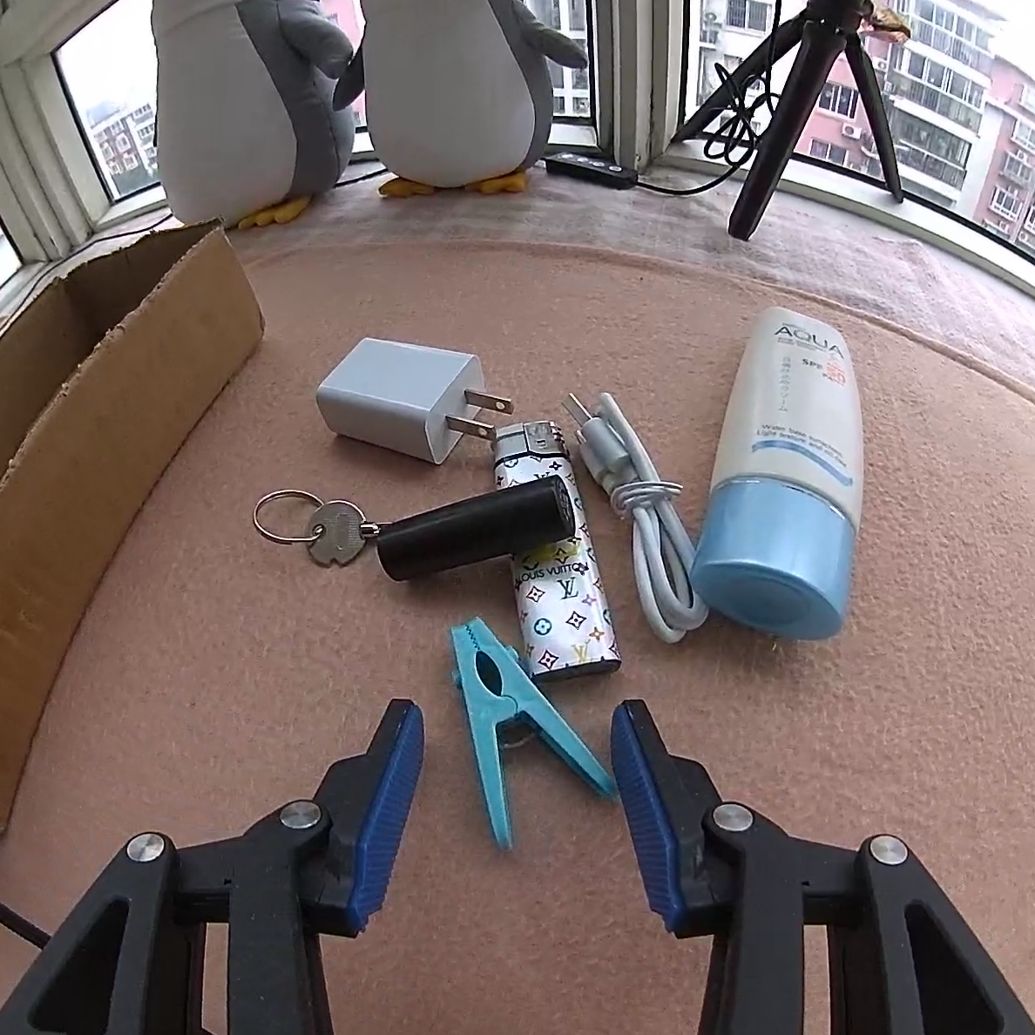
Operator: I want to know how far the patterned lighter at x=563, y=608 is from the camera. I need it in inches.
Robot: Maybe 5.2 in.
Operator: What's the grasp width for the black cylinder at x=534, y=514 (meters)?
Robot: Around 0.016 m across.
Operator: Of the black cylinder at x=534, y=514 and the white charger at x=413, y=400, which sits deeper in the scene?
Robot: It's the white charger.
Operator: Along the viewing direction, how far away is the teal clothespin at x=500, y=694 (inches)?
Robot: It's 4.7 in away.
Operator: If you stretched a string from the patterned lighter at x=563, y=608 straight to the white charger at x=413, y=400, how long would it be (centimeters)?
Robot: ~7.9 cm
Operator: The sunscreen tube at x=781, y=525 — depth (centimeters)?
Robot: I'd estimate 11.9 cm.
